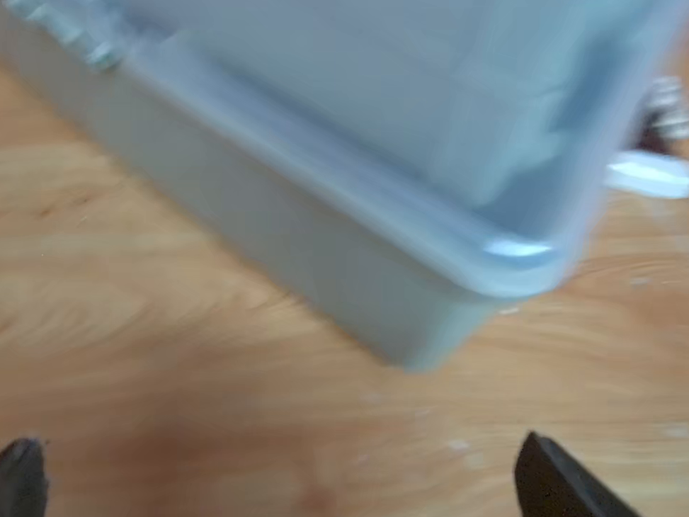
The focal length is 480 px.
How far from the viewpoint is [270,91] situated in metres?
0.170

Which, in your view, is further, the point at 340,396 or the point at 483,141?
the point at 340,396

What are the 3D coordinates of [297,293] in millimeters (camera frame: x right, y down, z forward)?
(-25, 15, 246)

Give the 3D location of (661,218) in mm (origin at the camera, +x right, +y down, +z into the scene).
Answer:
(189, -26, 321)

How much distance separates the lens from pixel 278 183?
6.86 inches

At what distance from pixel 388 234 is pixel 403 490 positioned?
11.7 cm

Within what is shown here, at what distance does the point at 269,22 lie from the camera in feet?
0.497

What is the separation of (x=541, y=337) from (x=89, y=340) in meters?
0.225

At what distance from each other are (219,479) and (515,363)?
147 mm

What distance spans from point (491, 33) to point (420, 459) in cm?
16.7

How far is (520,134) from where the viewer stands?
0.137m

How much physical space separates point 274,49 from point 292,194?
0.162ft

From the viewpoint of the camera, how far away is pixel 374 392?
0.235 metres

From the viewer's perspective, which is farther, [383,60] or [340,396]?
[340,396]

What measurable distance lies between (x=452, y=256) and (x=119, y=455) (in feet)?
0.527

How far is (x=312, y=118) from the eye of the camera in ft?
0.546

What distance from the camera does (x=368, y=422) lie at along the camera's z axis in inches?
8.94

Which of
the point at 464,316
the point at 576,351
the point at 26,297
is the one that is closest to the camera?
the point at 464,316

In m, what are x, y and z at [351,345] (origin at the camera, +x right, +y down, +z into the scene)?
(0.002, 0.039, 0.244)

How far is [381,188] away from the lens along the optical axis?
14.4 centimetres

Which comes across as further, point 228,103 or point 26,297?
point 26,297

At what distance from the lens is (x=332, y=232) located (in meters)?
0.179

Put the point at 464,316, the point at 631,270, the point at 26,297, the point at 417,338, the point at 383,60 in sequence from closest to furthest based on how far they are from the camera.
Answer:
1. the point at 383,60
2. the point at 464,316
3. the point at 417,338
4. the point at 26,297
5. the point at 631,270
